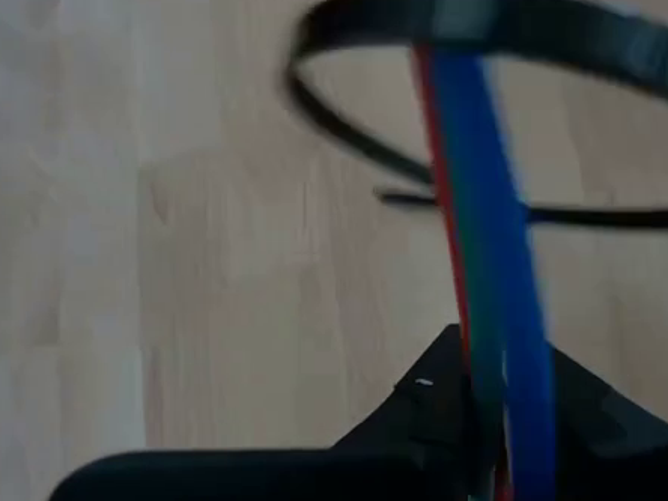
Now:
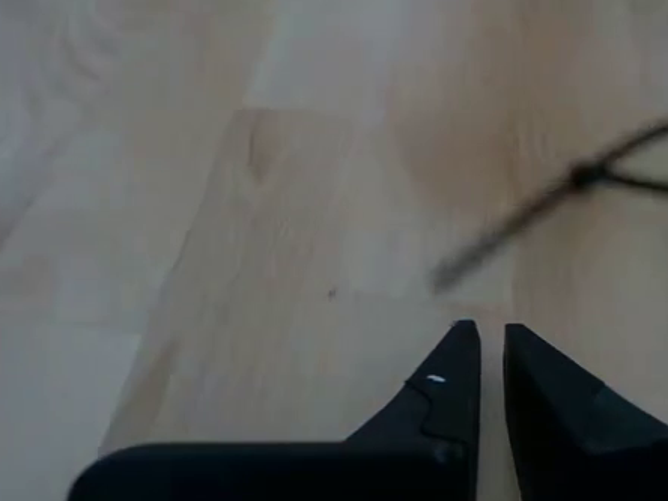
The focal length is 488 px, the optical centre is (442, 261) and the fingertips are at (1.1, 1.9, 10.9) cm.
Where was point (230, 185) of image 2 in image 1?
[151, 231]
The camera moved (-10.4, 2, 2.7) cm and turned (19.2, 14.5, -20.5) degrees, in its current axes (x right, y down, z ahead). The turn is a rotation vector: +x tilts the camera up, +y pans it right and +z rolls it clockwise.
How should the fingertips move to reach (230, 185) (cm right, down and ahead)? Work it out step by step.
In image 1: (151, 231)
Lens distortion: small
With the camera's turn undone = (151, 231) rotated by (-19.2, -14.5, 20.5) degrees = (-42, 257)
Disparity in x = -42 - 230 = -272 px
Pixels from centre = -42 - 442 = -484 px
Depth = (focal length * move right - pixels from centre * move ahead) / disparity = (488 * (-10.4) - (-484) * 2.7) / (-272) = (-5075.2 - (-1306.8)) / (-272) = -3768.4 / (-272) = 13.9 cm
Right of the camera = (x - centre x) * depth / focal length = (230 - 442) * 13.9 / 488 = -6.0 cm
Down from the camera = (y - centre y) * depth / focal length = (185 - 261) * 13.9 / 488 = -2.2 cm
From the fingertips = (right, down, depth) - fingertips = (-6.0, -2.2, 13.9) - (1.1, 1.9, 10.9) = (-7.1, -4.1, 3.0) cm
Would closing now pinch that exact spot? no
